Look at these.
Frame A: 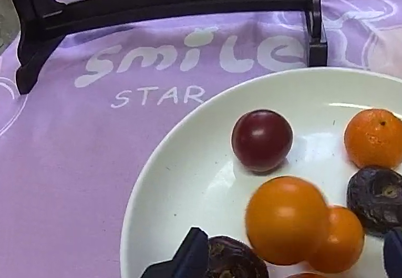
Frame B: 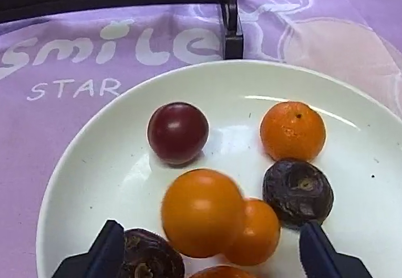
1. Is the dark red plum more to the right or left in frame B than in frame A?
Left.
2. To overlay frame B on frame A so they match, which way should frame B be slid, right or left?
Right.
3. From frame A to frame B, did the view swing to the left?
No.
